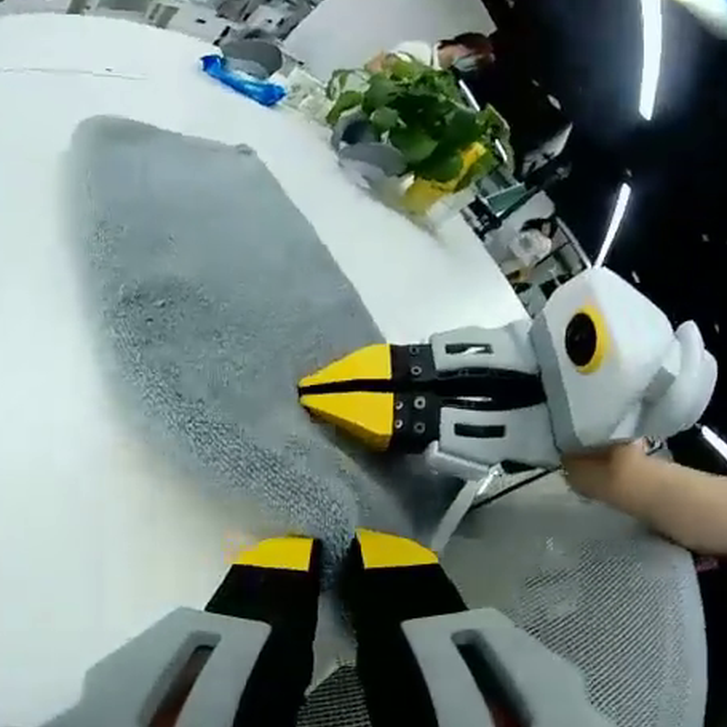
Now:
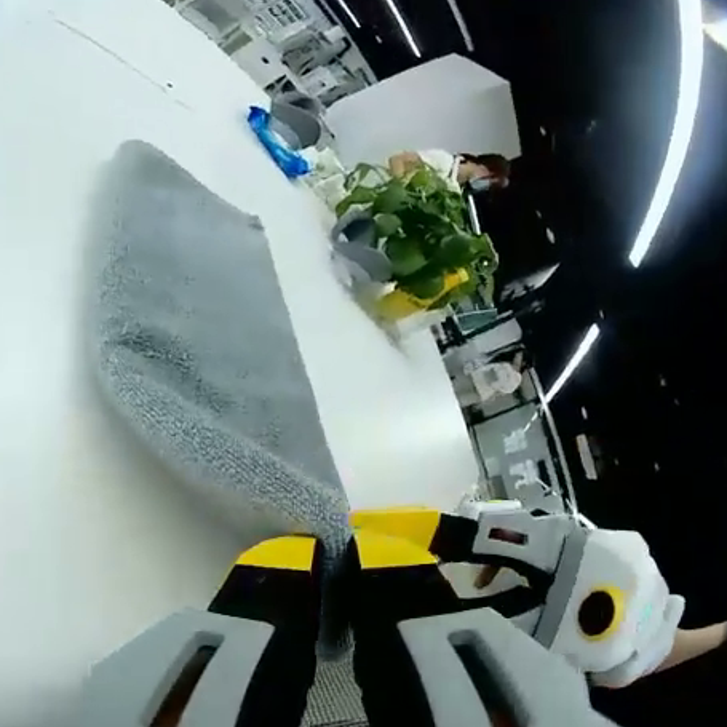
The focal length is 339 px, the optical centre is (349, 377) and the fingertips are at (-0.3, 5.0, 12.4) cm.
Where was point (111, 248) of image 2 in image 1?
[91, 219]
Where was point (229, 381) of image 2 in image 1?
[255, 302]
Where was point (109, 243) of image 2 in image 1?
[88, 218]
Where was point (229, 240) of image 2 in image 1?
[219, 172]
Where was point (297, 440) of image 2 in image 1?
[348, 340]
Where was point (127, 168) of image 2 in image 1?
[88, 143]
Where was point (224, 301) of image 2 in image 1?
[228, 224]
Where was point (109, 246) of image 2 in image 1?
[89, 220]
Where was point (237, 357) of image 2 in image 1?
[259, 276]
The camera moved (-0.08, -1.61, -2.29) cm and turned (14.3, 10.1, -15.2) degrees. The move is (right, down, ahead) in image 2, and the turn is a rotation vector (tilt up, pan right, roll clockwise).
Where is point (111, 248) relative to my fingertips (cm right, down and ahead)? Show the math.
Match in image 1: (91, 219)
Lens distortion: noticeable, but triangulation still works here
With the camera's turn undone = (91, 219) rotated by (-14.3, -10.1, 15.2) degrees = (64, 227)
Shift in x = 64 - 111 = -47 px
Pixels from centre = 64 - 349 = -285 px
Depth = (focal length * move right - pixels from centre * move ahead) / shift = (339 * (-0.08) - (-285) * (-2.29)) / (-47) = (-27.12 - 652.65) / (-47) = -679.77 / (-47) = 14.5 cm
Right of the camera ≈ -13.4 cm
Down from the camera ≈ -7.3 cm
Offset = (right, down, depth) - fingertips = (-13.4, -7.3, 14.5) - (-0.3, 5.0, 12.4) = (-13.1, -12.3, 2.1) cm
Between the fingers? no
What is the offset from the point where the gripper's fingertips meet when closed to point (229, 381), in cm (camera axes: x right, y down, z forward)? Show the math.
Match in image 1: (255, 302)
Lens distortion: too large to triangulate
Depth ≈ 19.5 cm
Right of the camera ≈ -7.2 cm
Down from the camera ≈ 0.2 cm
Offset = (right, down, depth) - fingertips = (-7.2, 0.2, 19.5) - (-0.3, 5.0, 12.4) = (-6.9, -4.8, 7.1) cm
Between the fingers? no
